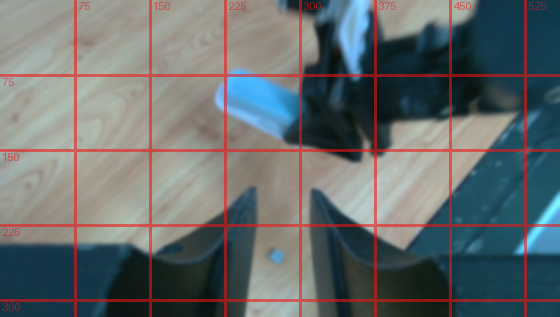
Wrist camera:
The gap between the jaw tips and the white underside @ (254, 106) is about five inches.
